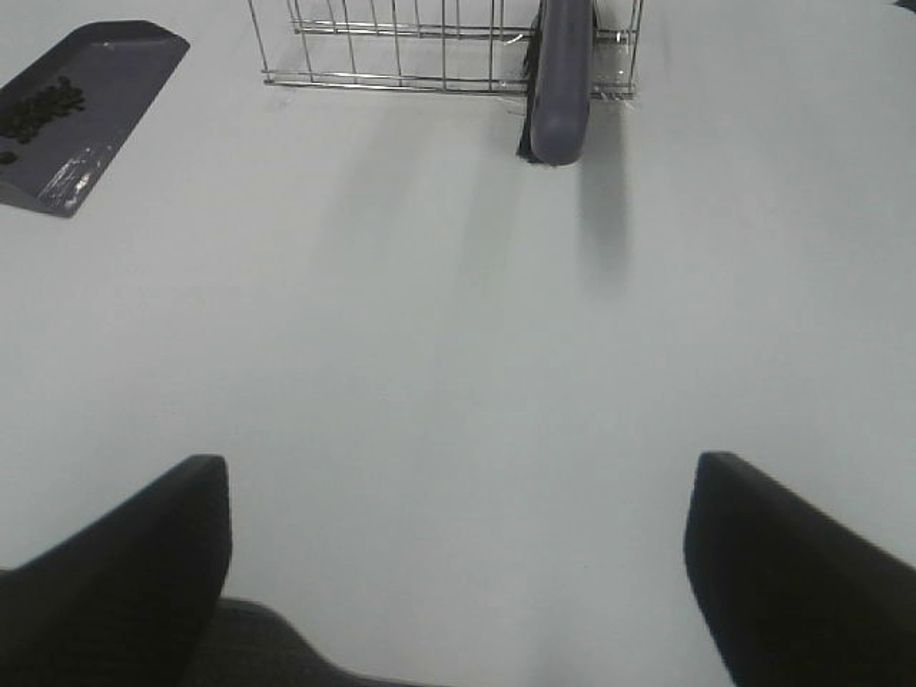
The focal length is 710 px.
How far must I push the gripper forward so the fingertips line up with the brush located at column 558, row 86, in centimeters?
26.8 centimeters
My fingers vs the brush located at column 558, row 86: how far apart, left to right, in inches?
right 2.2 inches
